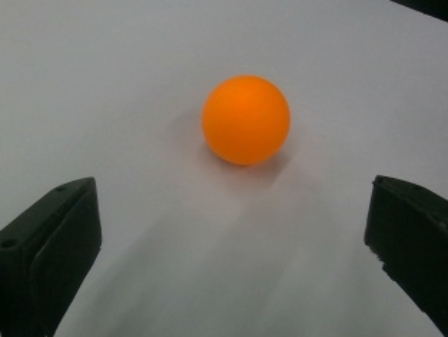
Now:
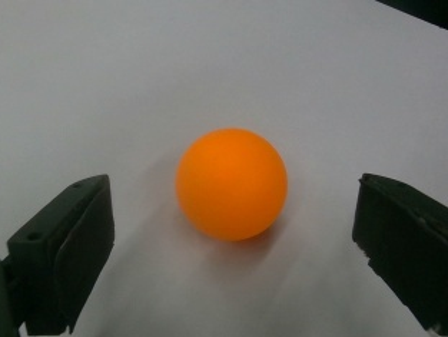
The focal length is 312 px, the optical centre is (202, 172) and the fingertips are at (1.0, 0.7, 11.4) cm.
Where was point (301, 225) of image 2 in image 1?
[301, 161]
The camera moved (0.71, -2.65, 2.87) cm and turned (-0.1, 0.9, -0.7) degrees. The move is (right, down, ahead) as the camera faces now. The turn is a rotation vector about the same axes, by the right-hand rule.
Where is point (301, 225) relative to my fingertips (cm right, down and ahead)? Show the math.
Same point in image 1: (301, 161)
Lens distortion: small
Corrected for the turn = (301, 161) rotated by (0.1, -0.9, 0.7) degrees = (296, 162)
Shift in y = 162 - 225 = -63 px
Pixels from centre = 162 - 172 = -10 px
Depth = (focal length × move down - pixels from centre × move ahead) / shift = (312 × (-2.65) - (-10) × 2.87) / (-63) = (-826.8 - (-28.7)) / (-63) = -798.1 / (-63) = 12.7 cm
Right of the camera = (x - centre x) × depth / focal length = (301 - 202) × 12.7 / 312 = 4.0 cm
Down from the camera = (y - centre y) × depth / focal length = (225 - 172) × 12.7 / 312 = 2.2 cm
From the fingertips = (right, down, depth) - fingertips = (4.0, 2.2, 12.7) - (1.0, 0.7, 11.4) = (3.0, 1.5, 1.3) cm
Between the fingers? maybe
